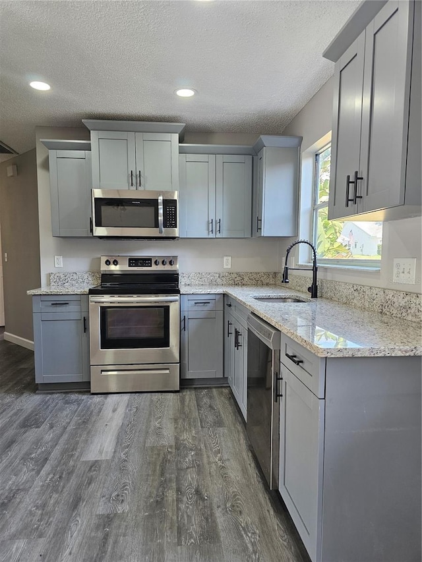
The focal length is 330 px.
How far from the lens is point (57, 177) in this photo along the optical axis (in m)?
3.05

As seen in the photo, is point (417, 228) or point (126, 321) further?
point (126, 321)

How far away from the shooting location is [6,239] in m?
4.60

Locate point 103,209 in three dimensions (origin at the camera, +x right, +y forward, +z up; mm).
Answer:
(-965, 2939, 647)

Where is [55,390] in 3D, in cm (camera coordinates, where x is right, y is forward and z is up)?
(-143, 300, -101)

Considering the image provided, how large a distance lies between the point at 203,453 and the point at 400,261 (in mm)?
1576

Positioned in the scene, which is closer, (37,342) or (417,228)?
(417,228)

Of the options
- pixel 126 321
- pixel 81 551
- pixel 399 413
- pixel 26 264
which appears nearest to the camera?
pixel 399 413

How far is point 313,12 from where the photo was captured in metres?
1.68

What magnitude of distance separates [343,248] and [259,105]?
4.63ft

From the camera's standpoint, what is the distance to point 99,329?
9.40ft

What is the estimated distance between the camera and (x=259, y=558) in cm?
133

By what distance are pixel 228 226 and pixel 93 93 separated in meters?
1.59

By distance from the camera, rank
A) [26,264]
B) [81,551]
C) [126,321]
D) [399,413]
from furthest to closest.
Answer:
[26,264] → [126,321] → [81,551] → [399,413]

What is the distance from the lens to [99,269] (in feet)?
11.2

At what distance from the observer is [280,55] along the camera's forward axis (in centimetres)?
204

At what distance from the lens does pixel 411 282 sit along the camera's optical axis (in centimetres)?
153

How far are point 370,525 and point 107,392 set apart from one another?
2.30 m

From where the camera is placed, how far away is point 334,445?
44.8 inches

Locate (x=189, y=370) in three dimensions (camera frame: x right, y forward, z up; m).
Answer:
(-0.20, 3.05, -0.84)

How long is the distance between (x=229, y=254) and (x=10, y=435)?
2.44 m

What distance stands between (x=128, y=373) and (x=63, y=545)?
1561mm

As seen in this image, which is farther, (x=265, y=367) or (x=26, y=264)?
(x=26, y=264)
